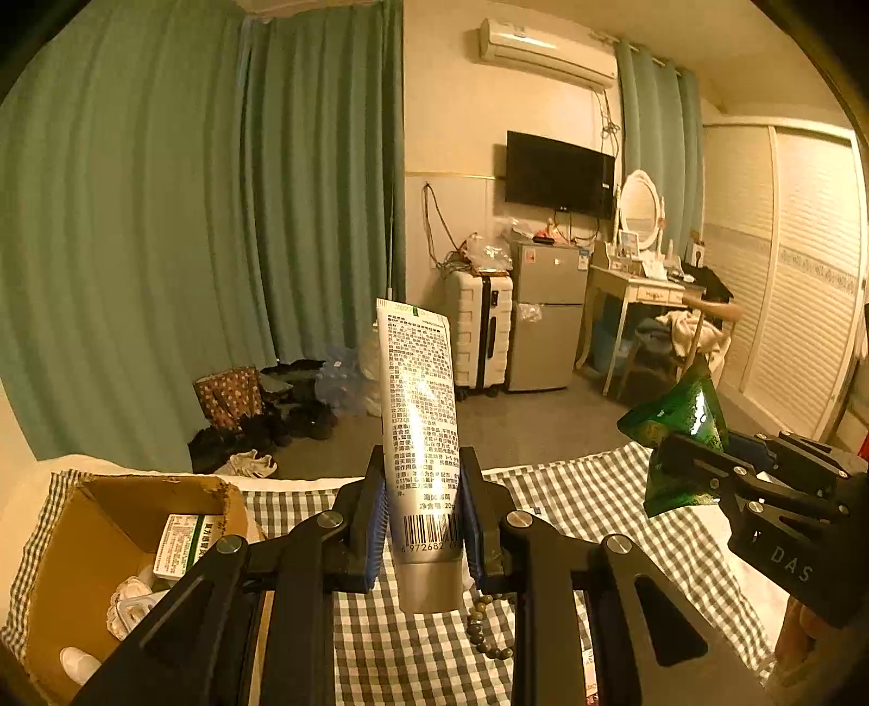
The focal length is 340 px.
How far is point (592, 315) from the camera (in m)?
1.800
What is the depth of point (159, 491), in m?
0.226
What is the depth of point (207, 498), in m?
0.237
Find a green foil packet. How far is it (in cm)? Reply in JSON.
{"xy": [689, 410], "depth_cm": 12.8}
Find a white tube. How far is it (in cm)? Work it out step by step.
Location: (417, 398)
Opposite edges: (385, 457), (458, 453)
Size in pixels = sqrt((458 - 385)^2 + (457 - 453)^2) = 73 px
Real size ≈ 2.3 cm
Distance = focal length * real size / size in pixels = 340 * 2.3 / 73 = 10.7 cm
